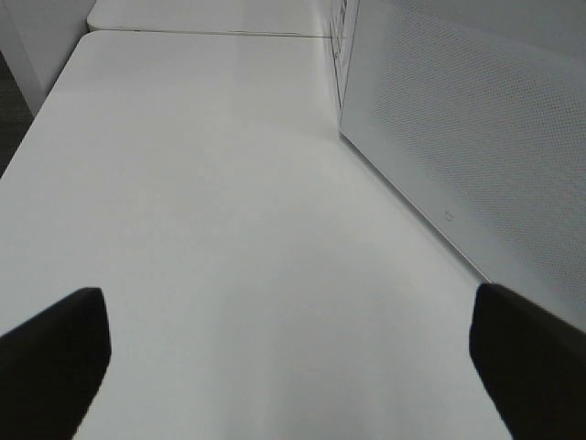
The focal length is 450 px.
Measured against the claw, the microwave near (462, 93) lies right.
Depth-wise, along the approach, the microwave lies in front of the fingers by 25 centimetres.
